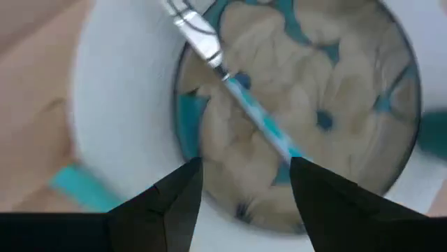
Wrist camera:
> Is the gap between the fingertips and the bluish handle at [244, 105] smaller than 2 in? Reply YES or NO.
NO.
